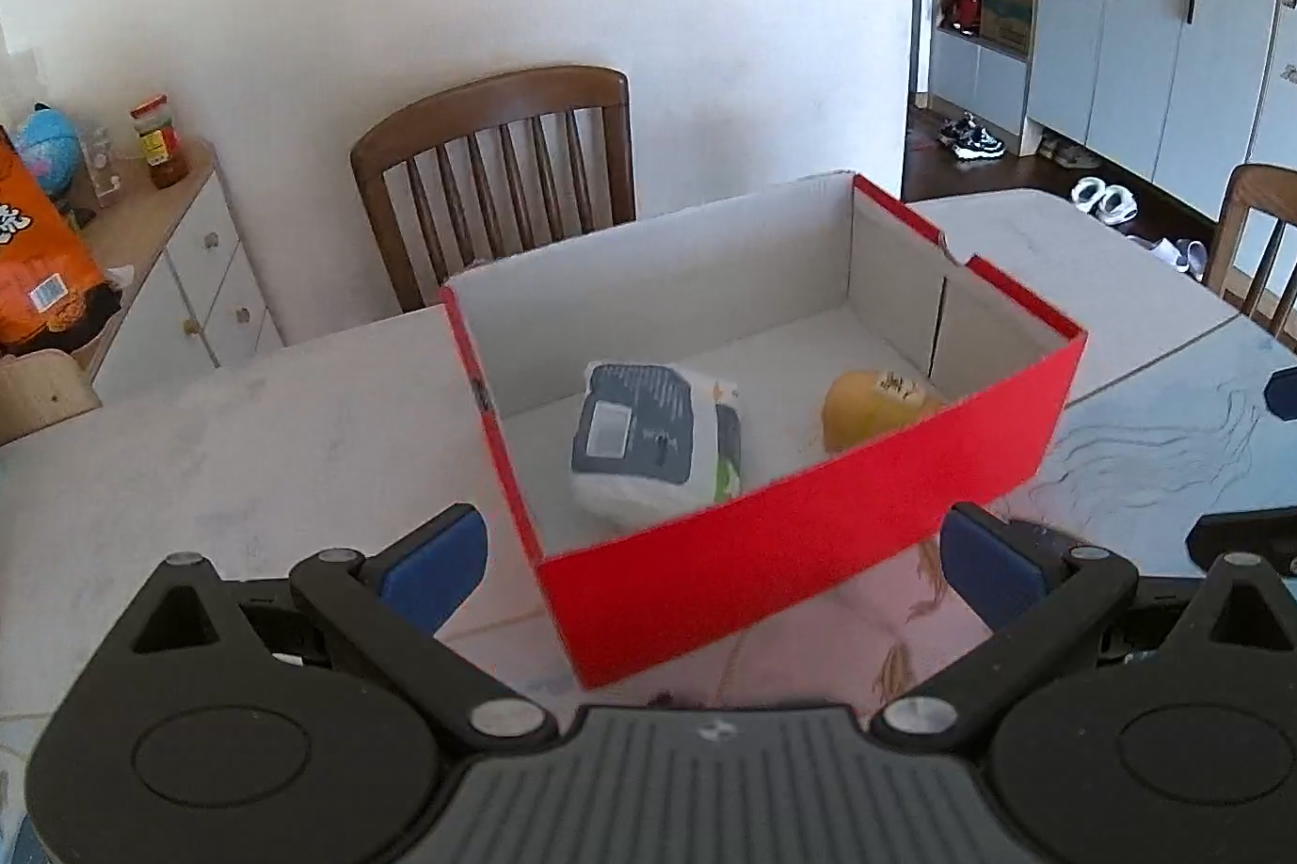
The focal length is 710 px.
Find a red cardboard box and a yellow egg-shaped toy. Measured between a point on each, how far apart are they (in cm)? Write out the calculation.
Red cardboard box: pixel (776, 290), depth: about 48.7 cm
Yellow egg-shaped toy: pixel (865, 405), depth: about 37.8 cm
Gap in the image plane: about 8.0 cm
Depth gap = 48.7 - 37.8 = 10.9 cm
Distance = sqrt(gap in the image plane^2 + depth gap^2) = sqrt(8.0^2 + 10.9^2) = 13.5 cm
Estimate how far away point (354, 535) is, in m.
0.367
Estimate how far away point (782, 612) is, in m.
0.327
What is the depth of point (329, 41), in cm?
89.8
